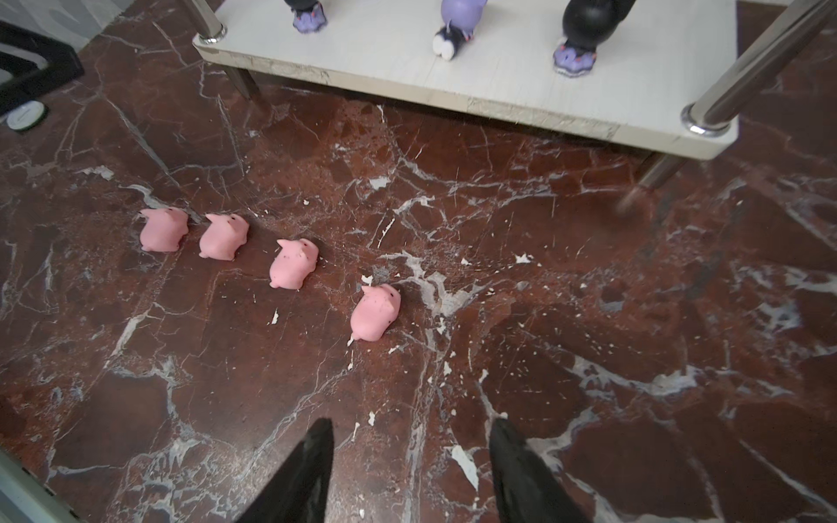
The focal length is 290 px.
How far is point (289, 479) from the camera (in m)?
0.07
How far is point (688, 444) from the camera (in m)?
0.20
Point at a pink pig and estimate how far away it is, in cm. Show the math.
Position in the image: (225, 236)
Edge pixels: (220, 259), (227, 215)
Apparent span = √((227 − 220)² + (259 − 215)²) = 45 px
Physical span ≈ 3.9 cm
Depth = focal length × physical span ÷ apparent span = 290 × 3.9 ÷ 45 = 25.1 cm
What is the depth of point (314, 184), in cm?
31.3
